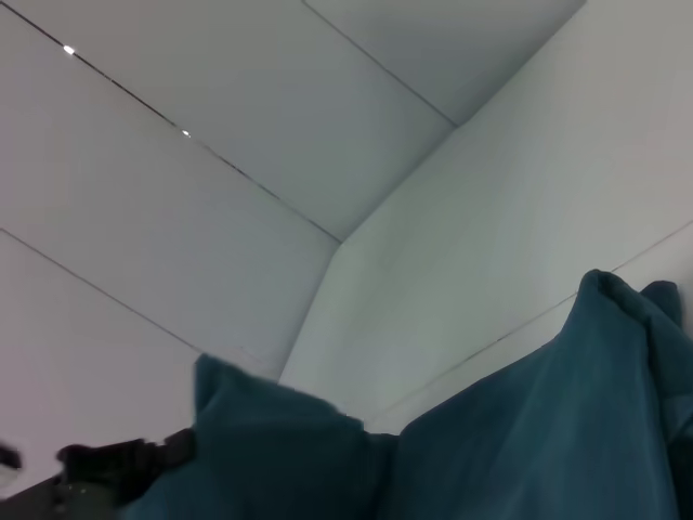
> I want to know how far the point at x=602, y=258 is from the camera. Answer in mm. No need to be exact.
493
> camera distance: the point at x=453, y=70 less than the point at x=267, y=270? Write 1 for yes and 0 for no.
1
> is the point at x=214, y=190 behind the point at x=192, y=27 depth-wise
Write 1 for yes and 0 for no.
1
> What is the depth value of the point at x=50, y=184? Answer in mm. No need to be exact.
1087
